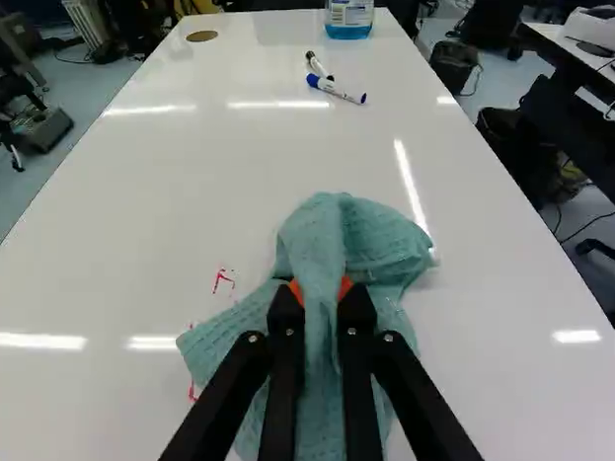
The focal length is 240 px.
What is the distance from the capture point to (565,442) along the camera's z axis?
0.137m

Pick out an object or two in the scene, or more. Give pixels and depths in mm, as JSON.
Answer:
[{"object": "blue cap", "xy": [313, 80], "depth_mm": 423}]

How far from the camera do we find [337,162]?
31.2 cm

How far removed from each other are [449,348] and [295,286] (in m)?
0.136

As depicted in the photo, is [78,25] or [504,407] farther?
[78,25]

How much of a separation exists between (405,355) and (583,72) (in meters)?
0.826

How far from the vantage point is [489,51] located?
8.233 ft

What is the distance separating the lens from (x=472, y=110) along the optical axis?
182.5cm

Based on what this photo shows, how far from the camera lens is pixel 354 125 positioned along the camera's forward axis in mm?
358

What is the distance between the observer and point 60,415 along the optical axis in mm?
163

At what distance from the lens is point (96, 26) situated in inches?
97.87

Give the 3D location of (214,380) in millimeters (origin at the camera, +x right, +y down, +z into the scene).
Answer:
(-41, 66, 103)

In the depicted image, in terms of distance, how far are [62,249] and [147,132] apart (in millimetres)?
201

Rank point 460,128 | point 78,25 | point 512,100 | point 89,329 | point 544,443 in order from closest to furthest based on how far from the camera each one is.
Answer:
point 544,443 → point 89,329 → point 460,128 → point 512,100 → point 78,25

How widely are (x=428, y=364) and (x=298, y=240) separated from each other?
0.138m

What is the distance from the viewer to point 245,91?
430mm

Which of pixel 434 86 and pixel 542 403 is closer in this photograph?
pixel 542 403

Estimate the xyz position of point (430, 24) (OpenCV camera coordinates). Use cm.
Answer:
(164.3, -274.6, 309.0)
